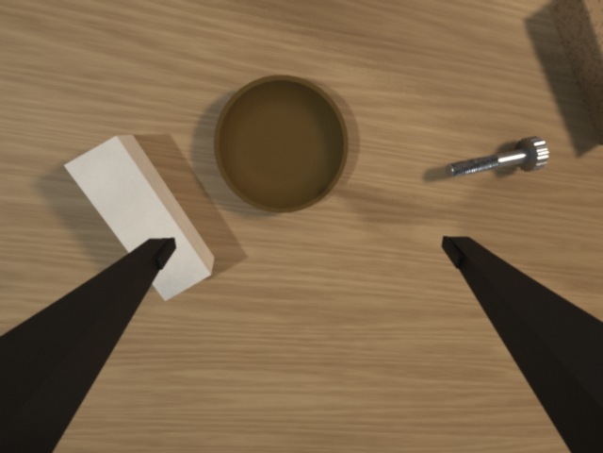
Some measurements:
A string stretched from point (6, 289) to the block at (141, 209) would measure 12 cm.
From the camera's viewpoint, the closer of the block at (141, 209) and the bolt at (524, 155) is the block.
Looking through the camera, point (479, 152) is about 27 cm away.
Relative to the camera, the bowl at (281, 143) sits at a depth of 25 cm.
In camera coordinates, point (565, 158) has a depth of 29 cm.
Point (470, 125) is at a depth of 27 cm.
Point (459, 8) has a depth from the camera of 25 cm.
